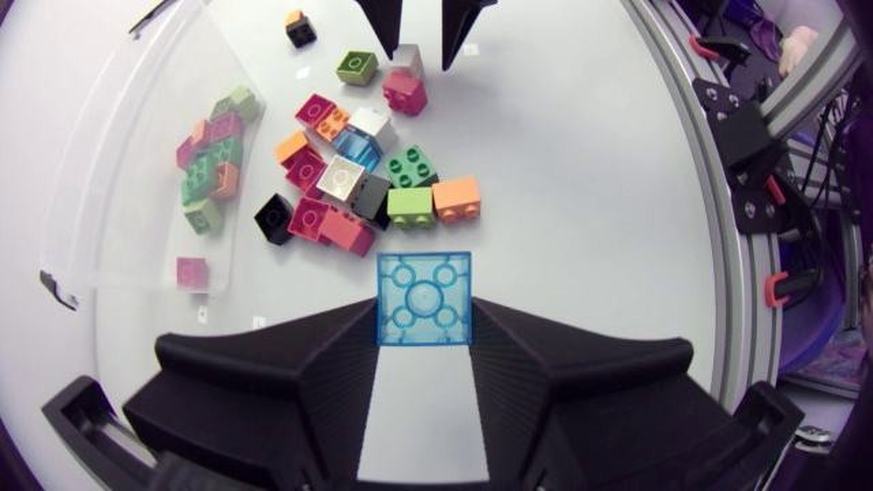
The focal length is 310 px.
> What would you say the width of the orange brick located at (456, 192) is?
0.030m.
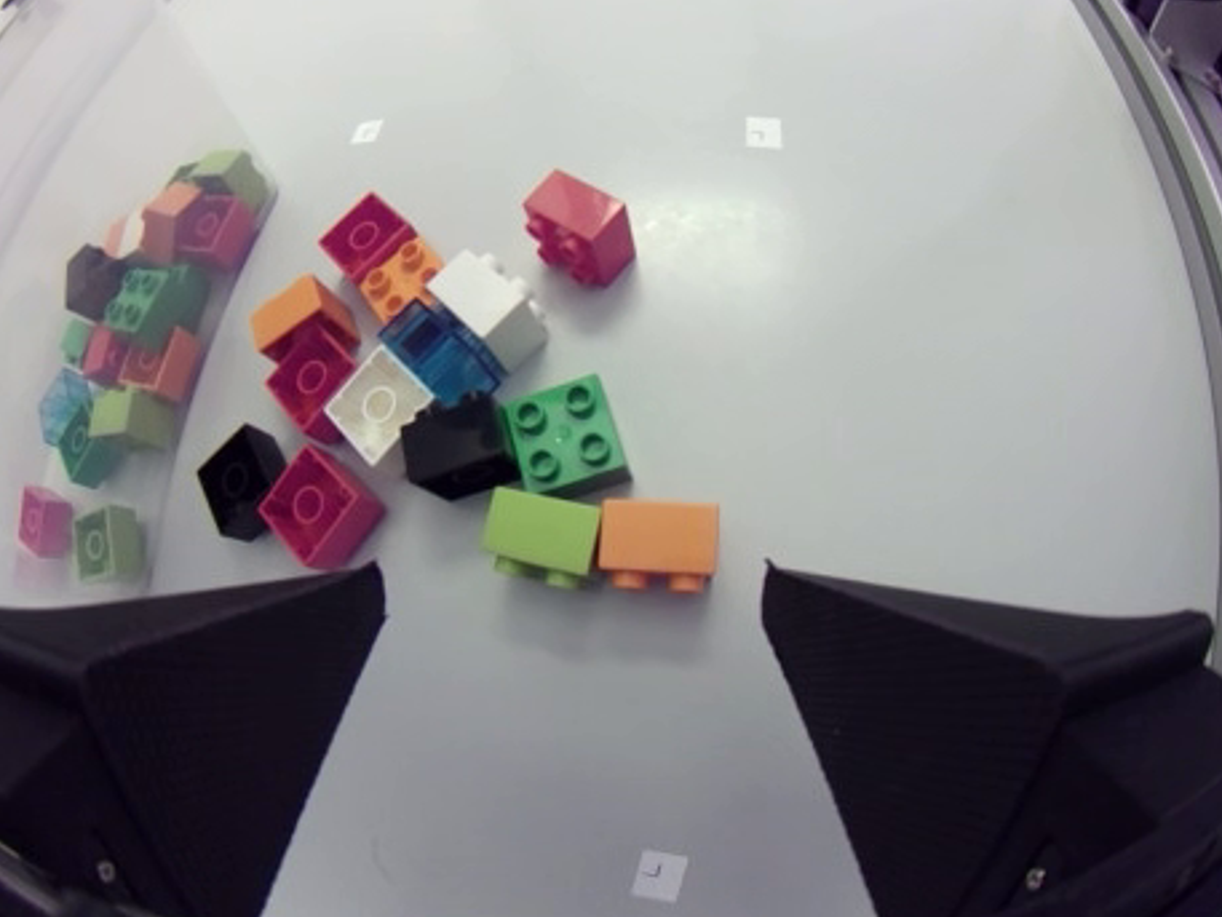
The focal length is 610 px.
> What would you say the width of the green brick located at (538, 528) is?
0.022m.
